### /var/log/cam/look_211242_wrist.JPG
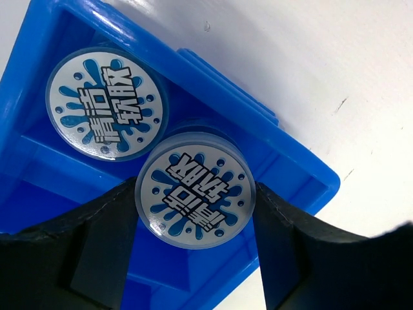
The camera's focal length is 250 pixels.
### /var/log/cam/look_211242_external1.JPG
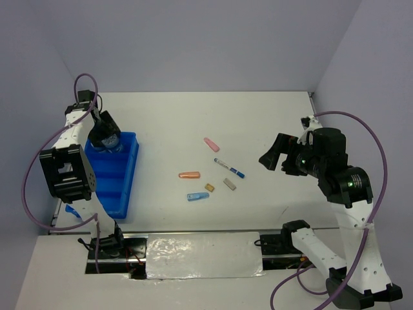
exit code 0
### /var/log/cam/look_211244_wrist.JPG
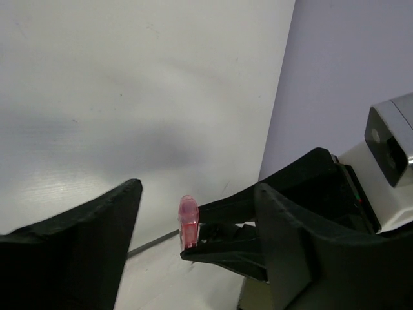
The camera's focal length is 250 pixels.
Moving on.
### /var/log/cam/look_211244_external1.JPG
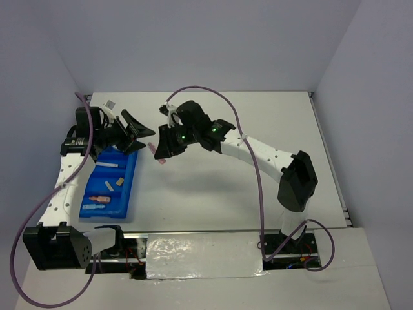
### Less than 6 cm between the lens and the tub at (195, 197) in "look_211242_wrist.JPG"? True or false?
false

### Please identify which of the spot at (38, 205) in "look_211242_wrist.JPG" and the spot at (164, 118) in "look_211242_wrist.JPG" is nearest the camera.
spot at (164, 118) in "look_211242_wrist.JPG"

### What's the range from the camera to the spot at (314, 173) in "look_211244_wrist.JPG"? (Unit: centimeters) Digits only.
18

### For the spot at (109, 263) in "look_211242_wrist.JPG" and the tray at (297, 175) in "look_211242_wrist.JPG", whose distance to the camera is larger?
tray at (297, 175) in "look_211242_wrist.JPG"

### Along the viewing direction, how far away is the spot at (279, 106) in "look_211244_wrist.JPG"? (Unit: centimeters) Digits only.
88

